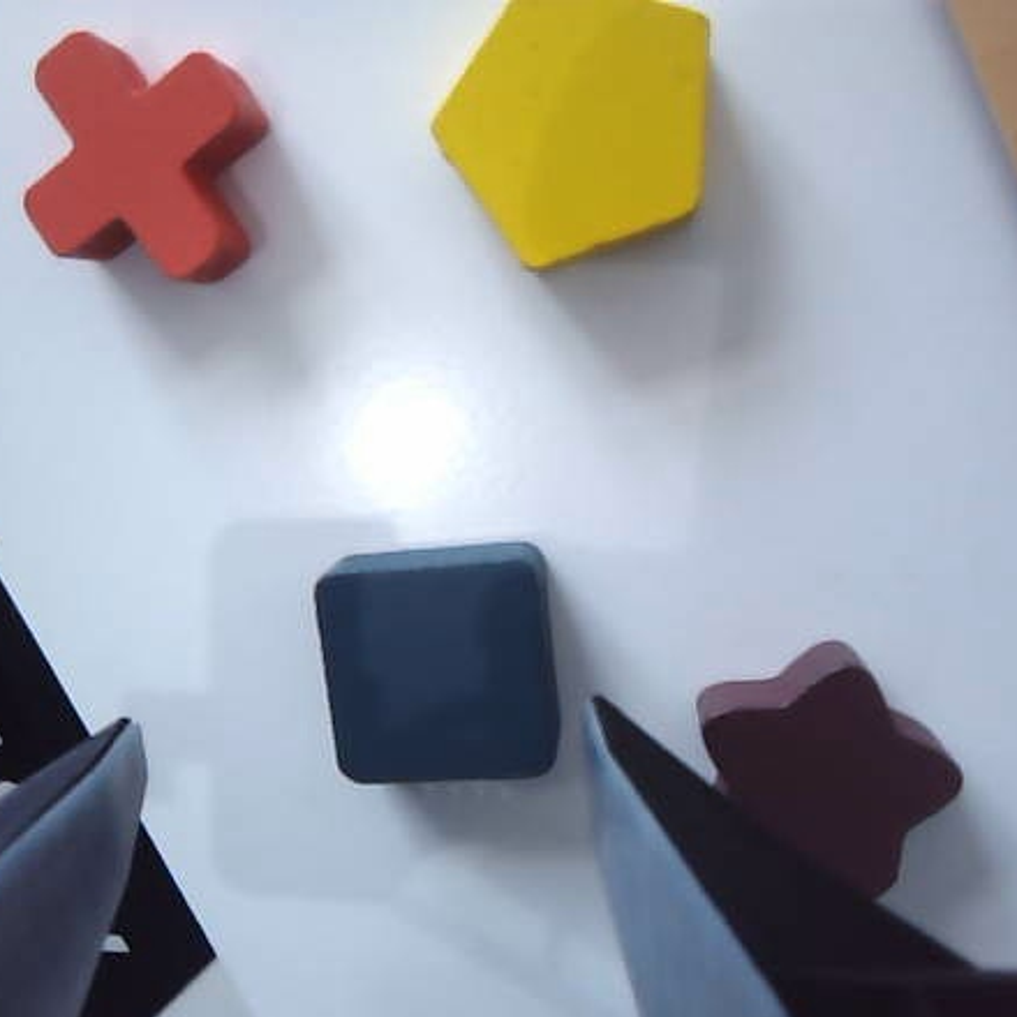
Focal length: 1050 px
I'd like to know the distance between the red cross @ (x=156, y=144) and the maroon star @ (x=837, y=773). (Unit: cm) Answer in JSON.

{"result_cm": 12.9}

How wide is the dark navy-blue wooden cube @ (x=438, y=641) where the fingers would close on it in cm? Answer in JSON.

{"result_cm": 3.4}

Checking: how far is the dark navy-blue wooden cube @ (x=438, y=641) from the yellow pentagon @ (x=572, y=121) in cm? Answer in JSON.

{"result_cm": 7.3}

What's the z-distance of the yellow pentagon @ (x=572, y=121) from the camera in cm? Answer in JSON.

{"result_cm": 13.6}

